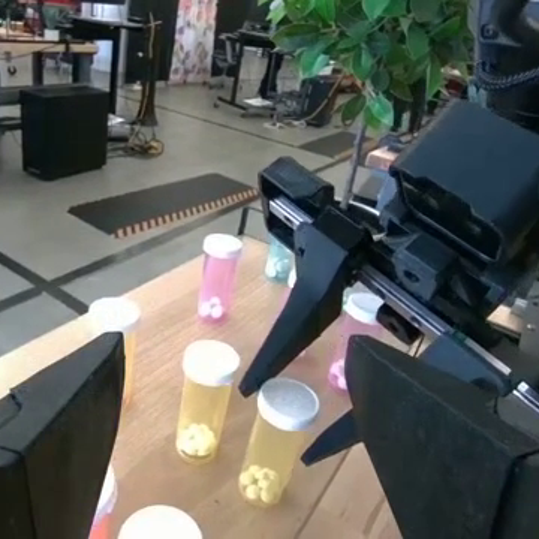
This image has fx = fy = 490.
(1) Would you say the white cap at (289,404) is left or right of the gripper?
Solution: right
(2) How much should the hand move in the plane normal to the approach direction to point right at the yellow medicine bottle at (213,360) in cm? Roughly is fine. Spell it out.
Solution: zero centimetres to the left and six centimetres down
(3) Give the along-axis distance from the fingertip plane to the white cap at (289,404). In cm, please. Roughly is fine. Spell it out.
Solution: eight centimetres
